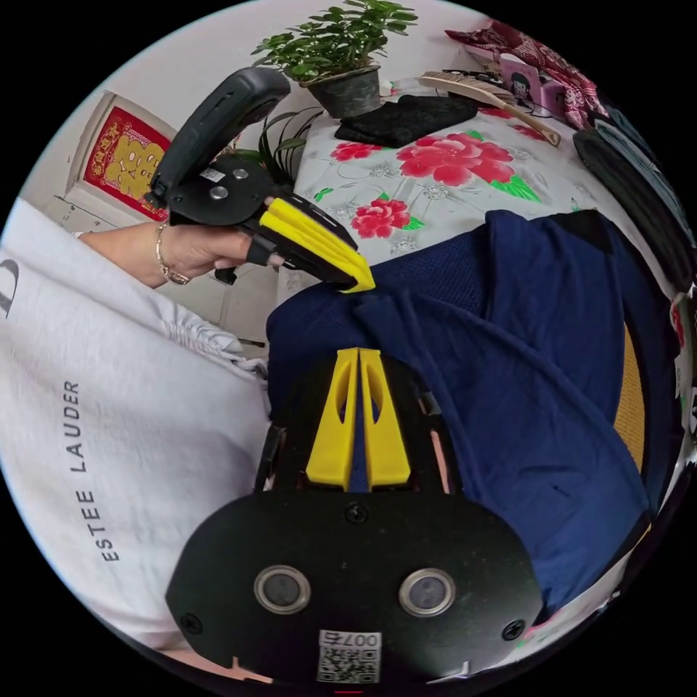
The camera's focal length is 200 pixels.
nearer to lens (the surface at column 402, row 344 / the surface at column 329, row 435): The surface at column 329, row 435
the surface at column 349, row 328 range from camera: 0.205 metres
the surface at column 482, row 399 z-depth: 0.147 metres
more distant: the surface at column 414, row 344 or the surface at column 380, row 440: The surface at column 414, row 344
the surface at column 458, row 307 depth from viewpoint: 0.169 metres
